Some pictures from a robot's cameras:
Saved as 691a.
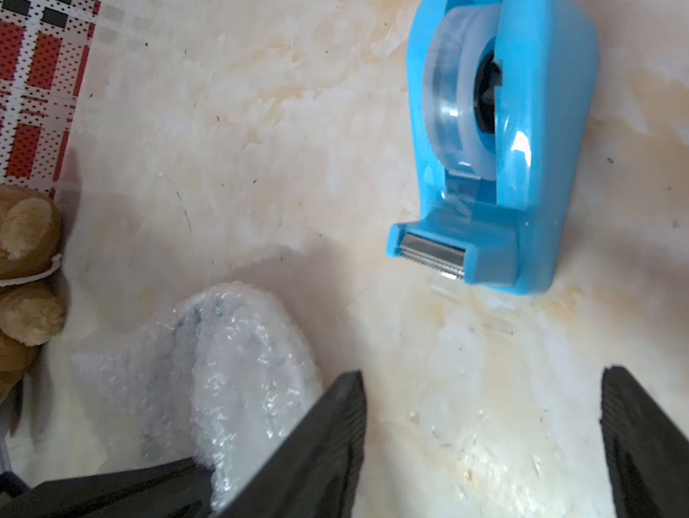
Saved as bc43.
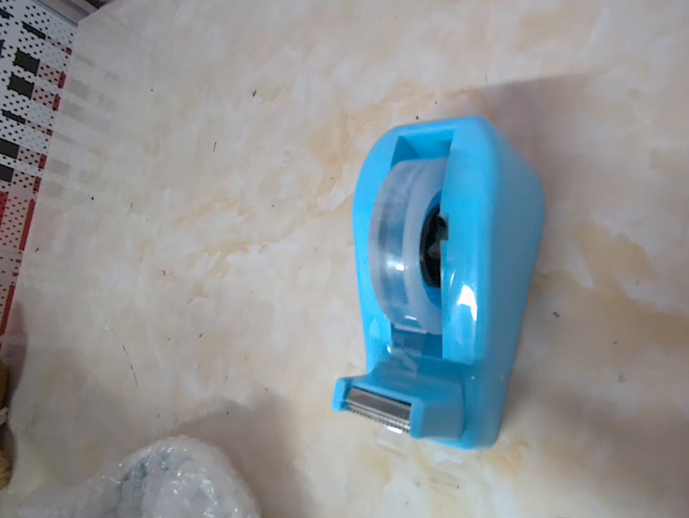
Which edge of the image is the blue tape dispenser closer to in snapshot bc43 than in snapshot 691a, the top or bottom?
bottom
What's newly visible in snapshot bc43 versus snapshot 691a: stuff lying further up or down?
up
